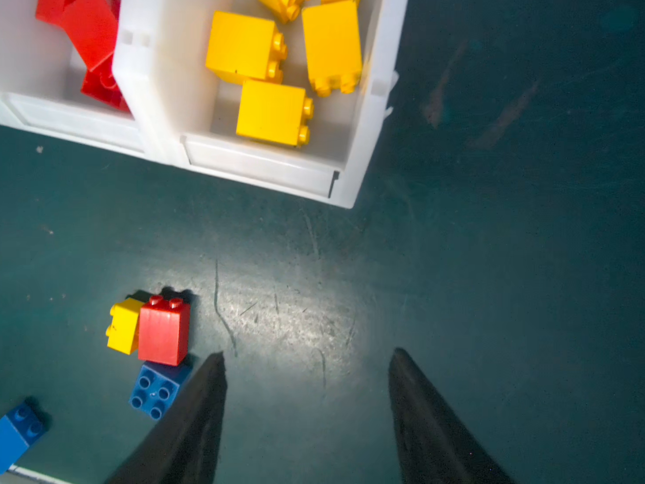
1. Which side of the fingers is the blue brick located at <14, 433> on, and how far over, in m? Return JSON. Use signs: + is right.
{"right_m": -0.226}
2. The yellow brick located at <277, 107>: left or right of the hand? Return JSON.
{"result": "left"}
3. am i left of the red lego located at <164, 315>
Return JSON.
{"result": false}
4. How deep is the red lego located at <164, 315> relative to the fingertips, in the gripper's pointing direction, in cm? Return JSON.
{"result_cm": 10.0}
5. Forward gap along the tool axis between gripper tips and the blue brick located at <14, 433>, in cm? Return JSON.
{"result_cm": 7.5}
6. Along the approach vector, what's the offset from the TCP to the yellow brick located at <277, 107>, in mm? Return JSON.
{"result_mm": 124}
